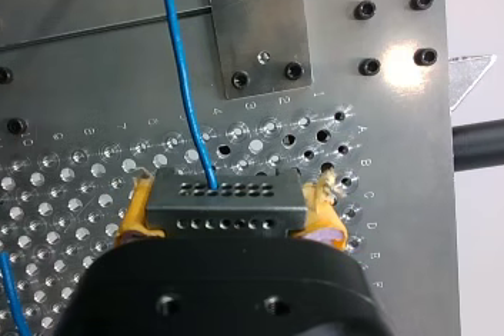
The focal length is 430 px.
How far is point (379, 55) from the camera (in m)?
0.242
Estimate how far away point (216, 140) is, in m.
0.260
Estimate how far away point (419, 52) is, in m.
0.239
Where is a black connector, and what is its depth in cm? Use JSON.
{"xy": [220, 195], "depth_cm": 11.8}
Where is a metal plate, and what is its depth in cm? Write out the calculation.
Position in the image: (259, 42)
Opposite edges: (217, 46), (305, 37)
Size in the image = sqrt((305 - 217)^2 + (46 - 37)^2) = 88 px
Physical size: about 5.0 cm
Distance = focal length * physical size / size in the image = 430 * 5.0 / 88 = 24.4 cm
